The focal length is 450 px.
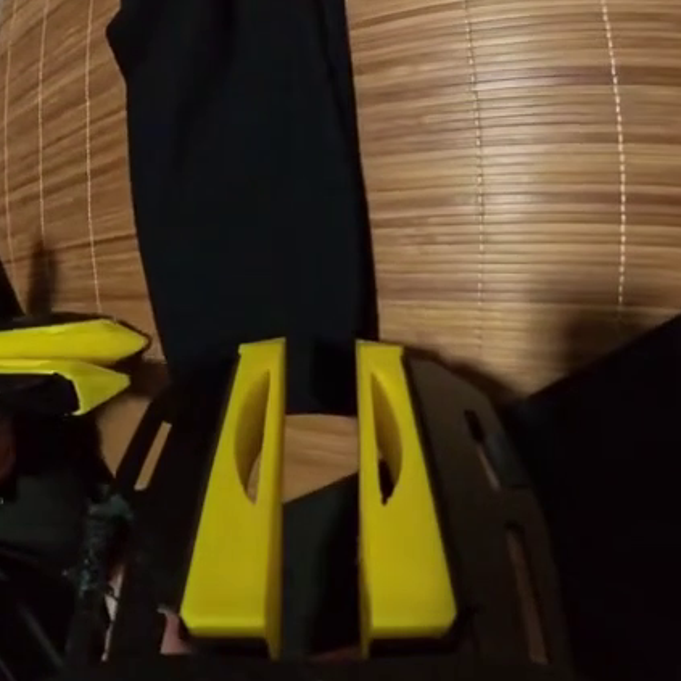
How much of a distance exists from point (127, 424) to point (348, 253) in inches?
9.35

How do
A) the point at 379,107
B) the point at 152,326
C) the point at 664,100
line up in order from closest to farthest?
1. the point at 664,100
2. the point at 379,107
3. the point at 152,326

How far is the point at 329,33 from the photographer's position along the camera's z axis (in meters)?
0.195

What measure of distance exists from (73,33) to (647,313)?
0.432 meters

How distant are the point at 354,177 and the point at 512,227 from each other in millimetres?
76

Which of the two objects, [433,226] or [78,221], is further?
[78,221]

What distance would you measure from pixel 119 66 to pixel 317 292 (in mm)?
212

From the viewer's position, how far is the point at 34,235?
1.121 ft

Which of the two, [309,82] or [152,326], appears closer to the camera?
[309,82]

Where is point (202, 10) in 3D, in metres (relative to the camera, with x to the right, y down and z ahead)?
(-0.078, -0.193, 0.217)

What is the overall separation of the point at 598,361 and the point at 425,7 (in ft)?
0.570

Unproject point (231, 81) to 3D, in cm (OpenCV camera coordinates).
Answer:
(-5.8, -14.1, 22.0)

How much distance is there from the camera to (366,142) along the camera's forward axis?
0.202 meters

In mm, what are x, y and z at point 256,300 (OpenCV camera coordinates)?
(-45, -22, 242)

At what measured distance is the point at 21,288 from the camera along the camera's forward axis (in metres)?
0.368

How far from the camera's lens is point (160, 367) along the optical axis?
0.981 feet

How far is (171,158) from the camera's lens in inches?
9.76

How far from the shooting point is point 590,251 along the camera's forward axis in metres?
0.170

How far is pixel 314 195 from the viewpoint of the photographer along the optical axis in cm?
21.5

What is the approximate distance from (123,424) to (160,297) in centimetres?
13.1

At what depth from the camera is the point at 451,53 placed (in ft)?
0.576

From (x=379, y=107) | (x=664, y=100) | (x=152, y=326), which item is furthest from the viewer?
(x=152, y=326)
